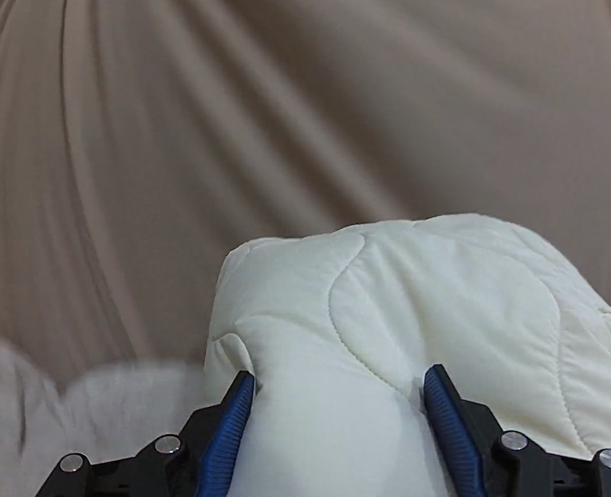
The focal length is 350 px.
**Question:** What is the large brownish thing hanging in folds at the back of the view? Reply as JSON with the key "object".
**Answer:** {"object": "curtain or draped cloth"}

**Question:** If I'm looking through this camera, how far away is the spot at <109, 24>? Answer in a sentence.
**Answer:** The spot at <109, 24> is at a depth of 0.352 meters.

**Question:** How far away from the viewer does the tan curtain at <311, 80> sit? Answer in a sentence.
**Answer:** From the lens, the tan curtain at <311, 80> is about 0.389 meters away.

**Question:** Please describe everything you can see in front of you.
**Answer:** A puffy, cream-white quilted fabric item bulges up between my two gripper fingers, which are black with ridged blue pads. Behind it hangs a brownish cloth with soft folds, and there is some blurry pale grey fabric at the lower left.

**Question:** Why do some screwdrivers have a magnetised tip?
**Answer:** The magnetised tip holds a steel screw in place so it doesn't fall off while being positioned.

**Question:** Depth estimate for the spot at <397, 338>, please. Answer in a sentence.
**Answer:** The spot at <397, 338> sits 0.125 meters from the camera.

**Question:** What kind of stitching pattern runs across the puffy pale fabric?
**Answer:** Curved, wavy quilting lines

